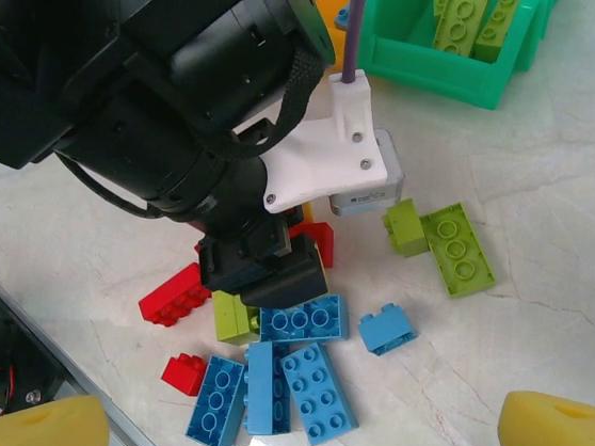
Query: To line up the gripper with the lime green brick at x=407, y=240, which way, right or left, should the lime green brick at x=407, y=240 be moved in the camera's view?
Result: left
Query: Would a line sliding down from the top of the photo reach the lime green brick at x=407, y=240 before the blue brick at x=319, y=397?
Result: yes
Query: Moving sideways at a steady speed, the lime green brick at x=407, y=240 would exit the picture slowest by heading which way, left or right?
Result: left
